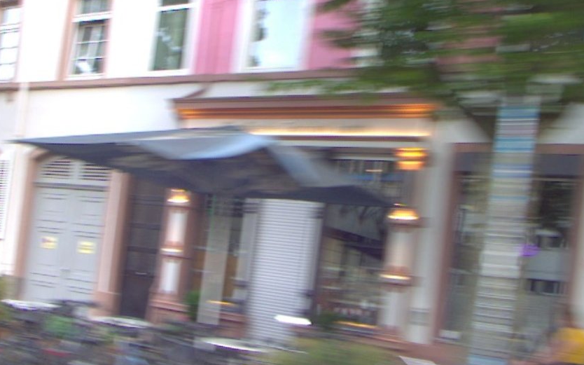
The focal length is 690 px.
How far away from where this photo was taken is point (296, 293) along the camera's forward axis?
11.2 m

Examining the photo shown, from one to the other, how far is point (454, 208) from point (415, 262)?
93cm

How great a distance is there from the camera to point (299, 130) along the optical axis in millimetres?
11349

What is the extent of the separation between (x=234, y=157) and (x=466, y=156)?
17.8ft

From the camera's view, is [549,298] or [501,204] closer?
[501,204]

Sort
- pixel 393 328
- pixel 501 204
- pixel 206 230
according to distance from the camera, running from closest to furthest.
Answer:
pixel 501 204, pixel 393 328, pixel 206 230

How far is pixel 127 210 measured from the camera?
43.2 ft

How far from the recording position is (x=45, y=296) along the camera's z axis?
13.9 meters

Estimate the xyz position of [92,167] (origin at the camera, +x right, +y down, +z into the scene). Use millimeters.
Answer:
(-2162, -161, 7395)

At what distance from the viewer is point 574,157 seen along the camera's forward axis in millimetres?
9743

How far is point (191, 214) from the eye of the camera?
12.2m

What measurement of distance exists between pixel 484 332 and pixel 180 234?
7598mm

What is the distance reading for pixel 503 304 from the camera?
5.20 m

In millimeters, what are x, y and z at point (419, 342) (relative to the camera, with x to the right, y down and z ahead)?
(1867, 2260, 10147)

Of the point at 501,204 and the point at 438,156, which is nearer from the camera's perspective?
the point at 501,204

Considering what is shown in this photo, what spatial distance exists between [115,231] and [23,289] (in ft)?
9.49

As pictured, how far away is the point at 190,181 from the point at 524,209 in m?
3.33

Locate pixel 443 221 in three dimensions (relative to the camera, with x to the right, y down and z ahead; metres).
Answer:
(2.19, 0.57, 10.31)

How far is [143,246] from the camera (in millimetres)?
12873

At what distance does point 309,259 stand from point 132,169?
4132 millimetres

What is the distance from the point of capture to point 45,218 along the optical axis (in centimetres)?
1421

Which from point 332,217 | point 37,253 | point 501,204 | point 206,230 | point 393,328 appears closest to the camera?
point 501,204
